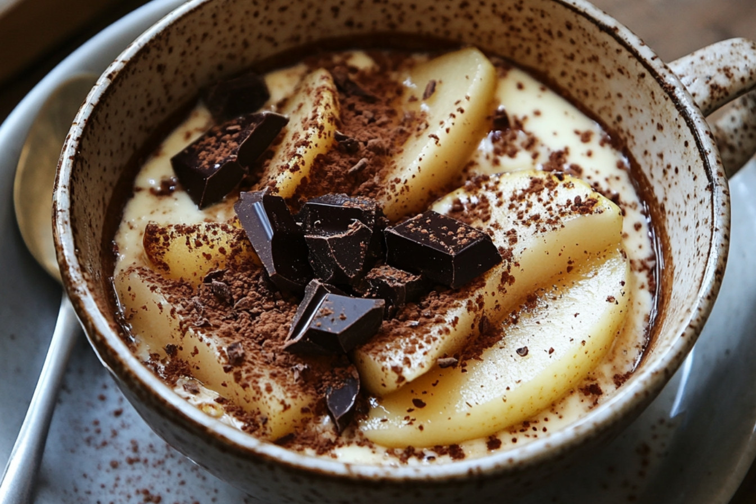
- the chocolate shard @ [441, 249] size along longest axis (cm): 2.0
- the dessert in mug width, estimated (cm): 9.5
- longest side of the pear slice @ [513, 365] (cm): 4.8
